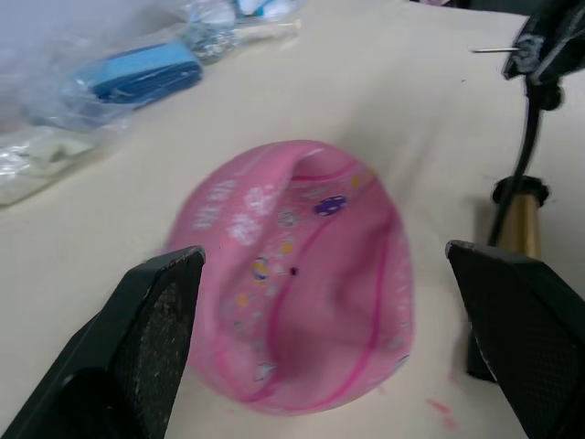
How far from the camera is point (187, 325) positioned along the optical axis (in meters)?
0.086

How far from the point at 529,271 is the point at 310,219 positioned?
17.7 centimetres

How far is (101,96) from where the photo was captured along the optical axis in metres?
0.480

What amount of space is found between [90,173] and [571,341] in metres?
0.475

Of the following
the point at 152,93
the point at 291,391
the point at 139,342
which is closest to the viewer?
the point at 139,342

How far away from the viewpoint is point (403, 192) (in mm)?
362

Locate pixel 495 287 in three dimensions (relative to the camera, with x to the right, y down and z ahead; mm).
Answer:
(45, 16, 80)

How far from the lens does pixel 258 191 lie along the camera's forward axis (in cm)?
17.6

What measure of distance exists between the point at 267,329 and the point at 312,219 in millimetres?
81

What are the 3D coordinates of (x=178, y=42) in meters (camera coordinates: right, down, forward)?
(-0.184, -0.282, 0.581)

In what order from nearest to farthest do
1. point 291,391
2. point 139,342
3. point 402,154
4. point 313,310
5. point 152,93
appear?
point 139,342 < point 291,391 < point 313,310 < point 402,154 < point 152,93

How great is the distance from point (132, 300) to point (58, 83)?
0.518m

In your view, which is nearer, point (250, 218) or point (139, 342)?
point (139, 342)

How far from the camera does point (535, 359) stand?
0.067 meters

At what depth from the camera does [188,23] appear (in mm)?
658

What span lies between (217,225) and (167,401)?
0.101m

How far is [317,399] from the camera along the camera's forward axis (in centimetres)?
16.9

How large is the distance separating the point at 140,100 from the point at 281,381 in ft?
1.539

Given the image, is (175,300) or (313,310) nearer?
(175,300)

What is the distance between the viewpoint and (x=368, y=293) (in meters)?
0.228

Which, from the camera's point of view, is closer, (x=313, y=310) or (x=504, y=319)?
(x=504, y=319)

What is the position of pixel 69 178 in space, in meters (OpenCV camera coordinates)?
(-0.266, -0.046, 0.427)

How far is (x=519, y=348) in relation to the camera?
7.1 cm
